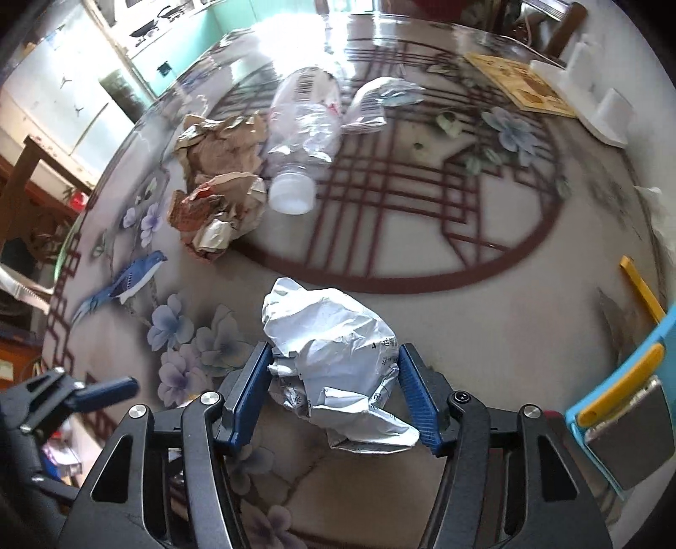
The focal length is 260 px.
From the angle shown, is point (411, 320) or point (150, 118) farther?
point (150, 118)

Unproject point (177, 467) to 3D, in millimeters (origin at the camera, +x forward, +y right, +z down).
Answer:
(100, -91, 111)

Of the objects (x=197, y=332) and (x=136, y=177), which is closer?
(x=197, y=332)

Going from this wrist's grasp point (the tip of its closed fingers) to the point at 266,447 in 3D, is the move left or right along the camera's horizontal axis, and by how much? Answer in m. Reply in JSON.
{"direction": "left", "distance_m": 0.047}

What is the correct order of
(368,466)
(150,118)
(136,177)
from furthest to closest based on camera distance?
(150,118) → (136,177) → (368,466)

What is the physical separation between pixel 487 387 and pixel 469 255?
3.68 inches

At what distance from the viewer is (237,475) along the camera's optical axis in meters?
0.141

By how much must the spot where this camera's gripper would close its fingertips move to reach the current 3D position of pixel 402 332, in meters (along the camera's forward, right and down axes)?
(0.030, 0.043, -0.001)

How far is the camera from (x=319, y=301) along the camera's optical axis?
0.360ft

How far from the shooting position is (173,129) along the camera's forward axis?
0.278 meters

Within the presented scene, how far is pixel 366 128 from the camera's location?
206 mm

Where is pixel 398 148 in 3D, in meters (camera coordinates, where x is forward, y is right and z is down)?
(0.204, 0.057, -0.113)

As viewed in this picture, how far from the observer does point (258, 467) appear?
14.2 cm

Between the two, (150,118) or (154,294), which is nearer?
(154,294)

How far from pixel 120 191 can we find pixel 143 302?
19.7cm

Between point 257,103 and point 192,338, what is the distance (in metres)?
0.275

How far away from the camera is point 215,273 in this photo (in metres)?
0.191

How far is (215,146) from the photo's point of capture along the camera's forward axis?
174 millimetres

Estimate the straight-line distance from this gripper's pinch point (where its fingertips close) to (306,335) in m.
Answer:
0.032

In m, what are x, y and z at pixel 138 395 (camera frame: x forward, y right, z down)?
(0.168, -0.177, 0.107)

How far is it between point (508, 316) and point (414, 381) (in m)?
0.109

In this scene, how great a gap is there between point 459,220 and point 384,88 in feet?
0.463

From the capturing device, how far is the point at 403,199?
188 mm

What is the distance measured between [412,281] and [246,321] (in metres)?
0.118

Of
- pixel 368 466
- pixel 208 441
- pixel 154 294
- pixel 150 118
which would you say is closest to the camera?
pixel 208 441

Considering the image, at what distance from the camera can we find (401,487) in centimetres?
12.6

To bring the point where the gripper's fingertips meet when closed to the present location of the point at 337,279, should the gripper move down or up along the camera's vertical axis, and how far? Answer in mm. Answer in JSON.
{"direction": "up", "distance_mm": 35}
